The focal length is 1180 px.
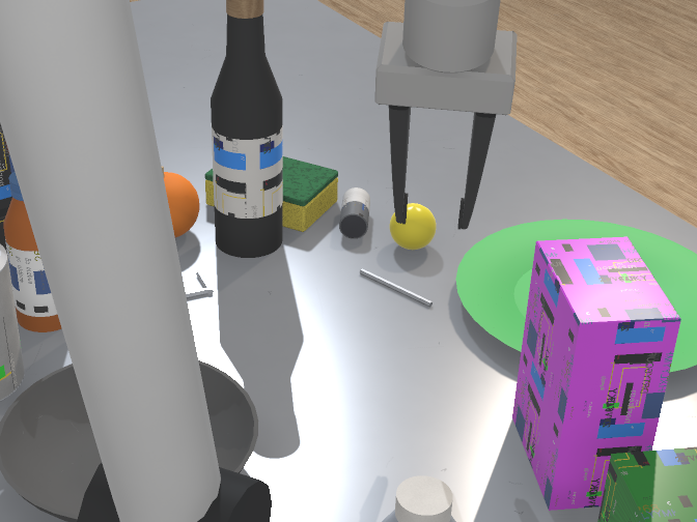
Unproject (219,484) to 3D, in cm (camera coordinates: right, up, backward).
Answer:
(-5.6, -9.7, -51.0)

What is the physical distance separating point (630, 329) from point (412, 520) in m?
0.187

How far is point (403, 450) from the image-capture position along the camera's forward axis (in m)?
0.822

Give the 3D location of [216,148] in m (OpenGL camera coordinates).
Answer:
(-0.111, 0.094, -0.986)

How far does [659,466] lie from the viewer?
70.5 centimetres

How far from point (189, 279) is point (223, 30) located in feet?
1.885

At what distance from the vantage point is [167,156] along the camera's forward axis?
1.186 m

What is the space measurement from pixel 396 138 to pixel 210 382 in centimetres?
22.1

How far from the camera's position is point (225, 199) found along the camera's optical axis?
1003 millimetres

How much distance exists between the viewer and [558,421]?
74.4 cm

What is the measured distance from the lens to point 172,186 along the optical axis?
1021 millimetres

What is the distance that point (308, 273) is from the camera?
1.010 metres

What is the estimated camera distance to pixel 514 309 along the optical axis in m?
0.964

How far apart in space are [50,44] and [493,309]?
65.9cm

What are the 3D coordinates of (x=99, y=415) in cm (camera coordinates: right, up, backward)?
(-9.5, -5.9, -44.9)

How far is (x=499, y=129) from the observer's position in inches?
49.67

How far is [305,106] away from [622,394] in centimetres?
66.0
